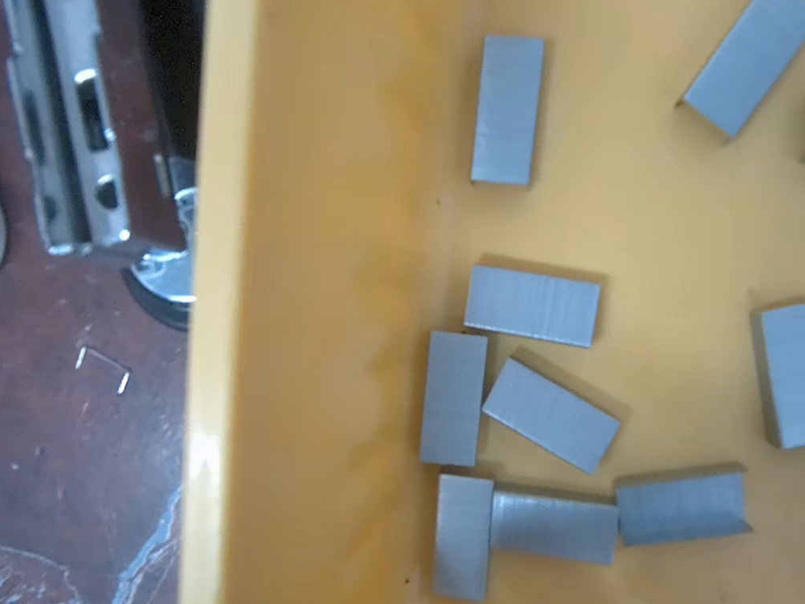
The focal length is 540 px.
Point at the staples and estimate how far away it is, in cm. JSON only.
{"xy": [530, 416], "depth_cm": 11.9}
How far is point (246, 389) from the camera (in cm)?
6.3
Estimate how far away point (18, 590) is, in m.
0.141
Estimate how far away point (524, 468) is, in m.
0.123
